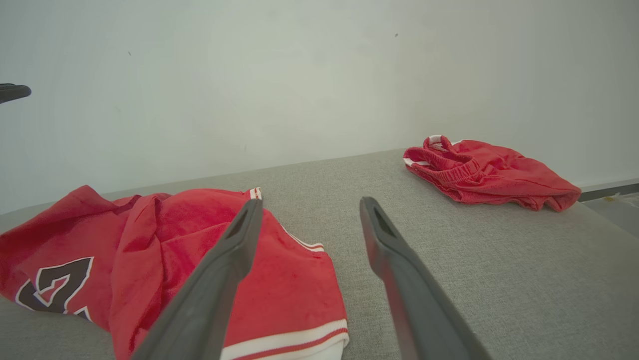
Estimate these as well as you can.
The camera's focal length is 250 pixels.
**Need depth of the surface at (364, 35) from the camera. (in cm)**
51.3 cm from the camera.

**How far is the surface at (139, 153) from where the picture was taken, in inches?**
Around 23.9 in.

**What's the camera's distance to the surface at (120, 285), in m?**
Around 0.190 m.

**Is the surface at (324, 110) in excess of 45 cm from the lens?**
Yes

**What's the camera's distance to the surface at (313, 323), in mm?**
About 185 mm from the camera.

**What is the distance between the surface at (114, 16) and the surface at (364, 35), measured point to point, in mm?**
They're about 517 mm apart.

